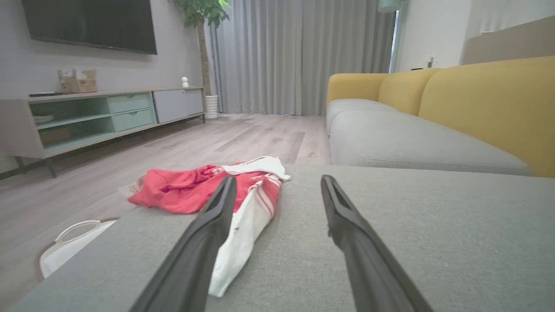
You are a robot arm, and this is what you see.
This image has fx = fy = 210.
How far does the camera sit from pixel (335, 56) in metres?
3.35
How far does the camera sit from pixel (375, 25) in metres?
3.11
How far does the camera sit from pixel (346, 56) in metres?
3.33
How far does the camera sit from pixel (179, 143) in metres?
2.04
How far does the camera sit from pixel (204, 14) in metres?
2.80
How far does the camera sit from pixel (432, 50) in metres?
1.96
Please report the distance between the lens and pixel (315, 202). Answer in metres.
0.33
